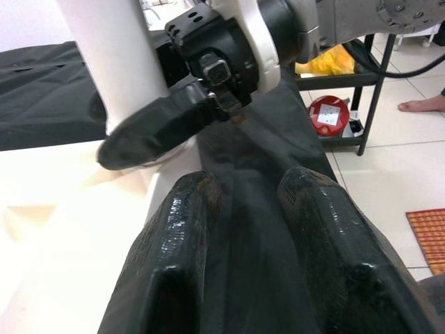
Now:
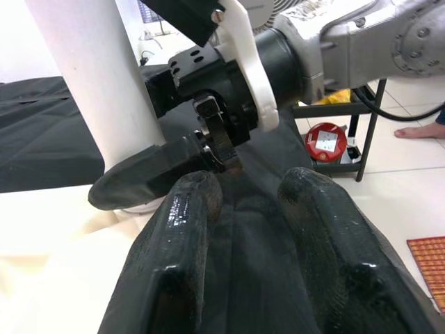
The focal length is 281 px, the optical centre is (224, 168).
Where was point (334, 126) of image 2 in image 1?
[337, 99]
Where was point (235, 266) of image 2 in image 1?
[235, 220]
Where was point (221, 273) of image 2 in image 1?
[222, 226]
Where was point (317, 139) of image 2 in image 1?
[319, 113]
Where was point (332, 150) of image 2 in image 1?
[334, 124]
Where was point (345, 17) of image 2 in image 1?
out of view
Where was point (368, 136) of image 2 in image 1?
[371, 110]
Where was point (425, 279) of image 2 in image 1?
[422, 249]
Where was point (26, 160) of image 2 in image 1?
[24, 125]
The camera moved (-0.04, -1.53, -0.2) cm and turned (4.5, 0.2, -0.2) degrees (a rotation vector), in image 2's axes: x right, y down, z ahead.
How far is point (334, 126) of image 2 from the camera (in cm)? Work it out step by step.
In image 1: (337, 99)
Lens distortion: small
With the camera's turn undone = (337, 99) rotated by (-4.5, -0.2, 0.2) degrees = (334, 122)
Parallax in y = 122 - 126 = -4 px, too small to triangulate
Estimated depth ≈ 113.1 cm
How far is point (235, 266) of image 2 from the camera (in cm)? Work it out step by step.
In image 1: (235, 220)
Lens distortion: small
With the camera's turn undone = (235, 220) rotated by (-4.5, -0.2, 0.2) degrees = (234, 243)
Parallax in y = 243 - 266 = -23 px
Pixels from centre = 243 - 168 = 75 px
Depth = (focal length × move down - pixels from centre × move ahead) / parallax = (281 × (-1.53) - 75 × (-0.2)) / (-23) = (-429.93 - (-15)) / (-23) = -414.93 / (-23) = 18.0 cm
